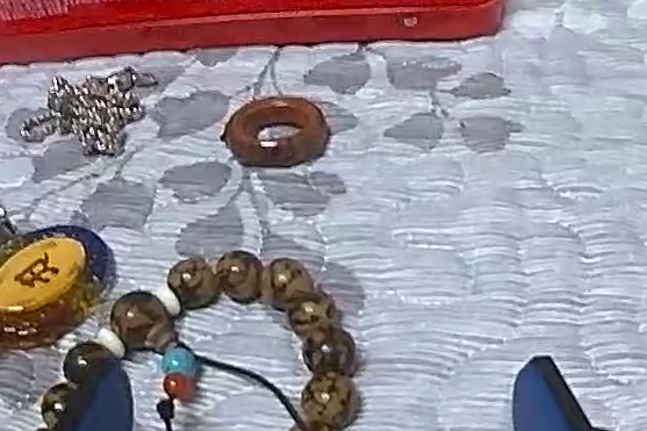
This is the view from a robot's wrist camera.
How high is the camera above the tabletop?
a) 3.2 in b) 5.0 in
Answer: b) 5.0 in
